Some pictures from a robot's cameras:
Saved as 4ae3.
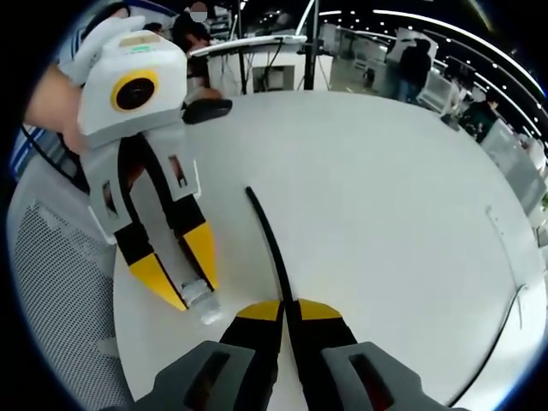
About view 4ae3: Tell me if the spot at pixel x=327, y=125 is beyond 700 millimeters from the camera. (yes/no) no
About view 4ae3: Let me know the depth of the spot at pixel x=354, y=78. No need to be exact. 3060 millimeters
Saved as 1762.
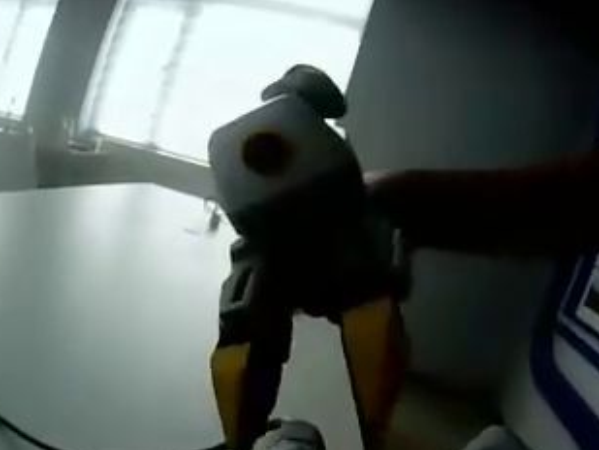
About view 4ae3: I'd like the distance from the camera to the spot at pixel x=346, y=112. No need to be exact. 310 millimeters
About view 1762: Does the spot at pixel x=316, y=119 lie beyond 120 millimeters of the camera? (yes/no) yes
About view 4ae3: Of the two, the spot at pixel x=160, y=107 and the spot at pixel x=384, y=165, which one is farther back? the spot at pixel x=384, y=165
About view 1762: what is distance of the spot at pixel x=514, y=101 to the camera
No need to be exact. 2077 millimeters
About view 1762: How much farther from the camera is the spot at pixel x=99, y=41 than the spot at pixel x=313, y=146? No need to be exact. 2387 millimeters
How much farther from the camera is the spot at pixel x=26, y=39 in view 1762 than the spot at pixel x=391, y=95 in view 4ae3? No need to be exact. 659 millimeters
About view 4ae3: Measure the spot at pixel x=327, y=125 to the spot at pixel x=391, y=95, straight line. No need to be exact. 3081 millimeters
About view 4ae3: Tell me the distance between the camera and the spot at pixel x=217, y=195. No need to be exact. 177 millimeters
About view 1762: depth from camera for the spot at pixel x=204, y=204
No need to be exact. 1893 millimeters
